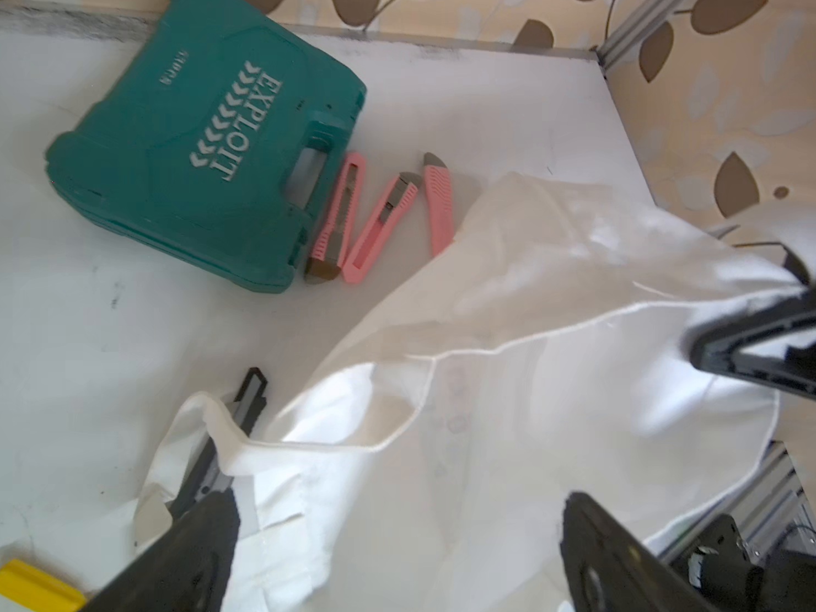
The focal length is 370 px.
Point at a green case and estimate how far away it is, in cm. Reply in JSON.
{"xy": [175, 164], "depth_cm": 30.1}
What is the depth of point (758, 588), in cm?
41.9
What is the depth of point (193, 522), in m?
0.08
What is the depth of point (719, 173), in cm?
62.5
